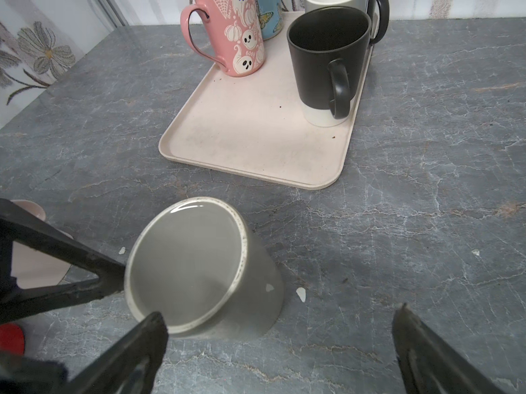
The forward distance from the fingertips along the tool axis to the beige tray near (239, 130) is 11.2 in.
The forward distance from the fingertips along the tool axis to the pink mug is 13.4 in.
Pointing the fingers straight at the pink mug calls for a shift of 2.6 in left and 6.0 in up.
